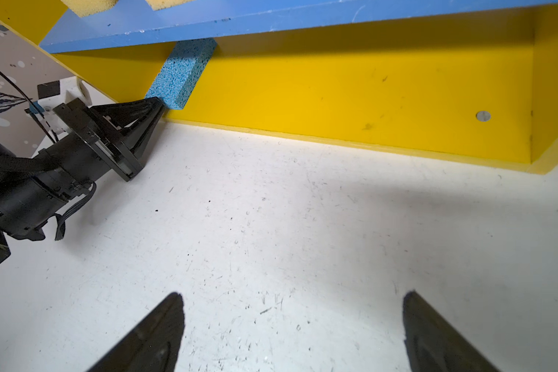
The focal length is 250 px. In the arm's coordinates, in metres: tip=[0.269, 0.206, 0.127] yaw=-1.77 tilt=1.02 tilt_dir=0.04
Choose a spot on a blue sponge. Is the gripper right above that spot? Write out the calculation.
Blue sponge: pixel (177, 77)
Where the gripper would land: (348, 311)
Offset right in the image ~ -0.217 m
Offset up in the image ~ 0.281 m
Image right, in the arm's axes = (cos(yaw), sin(yaw)) = (cos(-1.77), sin(-1.77)) = (-0.198, -0.980)
Image up, in the arm's axes = (-sin(yaw), cos(yaw)) = (0.980, -0.198)
Move = offset right * image right + offset up * image up = -0.217 * (-0.198, -0.980) + 0.281 * (0.980, -0.198) = (0.318, 0.157) m
Target = tip + move = (0.269, 0.206) + (0.318, 0.157) = (0.587, 0.363) m
Distance to move = sqrt(0.318**2 + 0.157**2) = 0.355 m
Lined up (within 0.02 m)? 0.355 >= 0.02, so no
